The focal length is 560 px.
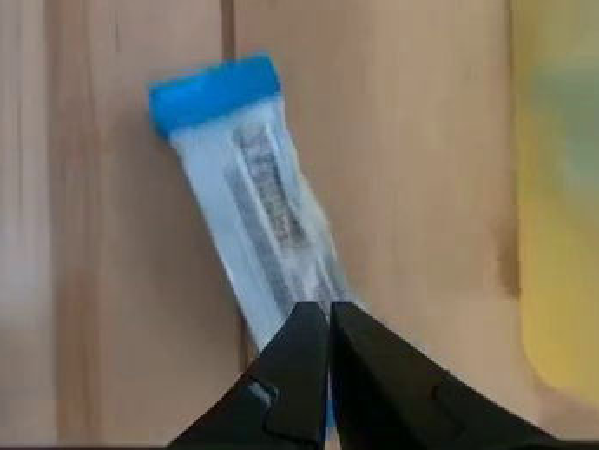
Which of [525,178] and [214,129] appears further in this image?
[525,178]

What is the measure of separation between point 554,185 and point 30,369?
0.14 meters

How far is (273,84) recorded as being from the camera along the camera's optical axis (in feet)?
0.45

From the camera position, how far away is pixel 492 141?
0.17 metres

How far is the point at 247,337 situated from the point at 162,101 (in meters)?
0.06

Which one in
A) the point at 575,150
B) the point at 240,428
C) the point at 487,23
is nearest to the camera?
the point at 240,428

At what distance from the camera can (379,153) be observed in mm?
158

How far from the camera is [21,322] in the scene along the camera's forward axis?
4.98 inches

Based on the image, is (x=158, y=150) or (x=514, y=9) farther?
(x=514, y=9)

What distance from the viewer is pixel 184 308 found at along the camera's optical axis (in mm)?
138

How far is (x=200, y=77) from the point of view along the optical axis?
134 mm

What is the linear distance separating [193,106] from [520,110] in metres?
0.10

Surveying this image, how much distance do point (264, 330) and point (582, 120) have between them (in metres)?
0.10

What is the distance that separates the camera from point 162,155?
0.14 meters

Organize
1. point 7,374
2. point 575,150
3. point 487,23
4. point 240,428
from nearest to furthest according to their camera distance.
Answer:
point 240,428 < point 7,374 < point 575,150 < point 487,23

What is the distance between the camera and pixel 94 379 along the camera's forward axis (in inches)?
5.12

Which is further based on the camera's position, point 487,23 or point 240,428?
point 487,23

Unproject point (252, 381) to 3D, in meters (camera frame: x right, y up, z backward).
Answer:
(-0.006, -0.020, -0.071)

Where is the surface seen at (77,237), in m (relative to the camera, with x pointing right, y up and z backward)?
(-0.052, -0.003, -0.132)

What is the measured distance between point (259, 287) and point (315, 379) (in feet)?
0.20

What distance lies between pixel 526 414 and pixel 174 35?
14.4 centimetres

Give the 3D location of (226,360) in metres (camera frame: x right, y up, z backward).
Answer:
(-0.018, -0.034, -0.140)

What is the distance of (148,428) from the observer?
13.3 cm
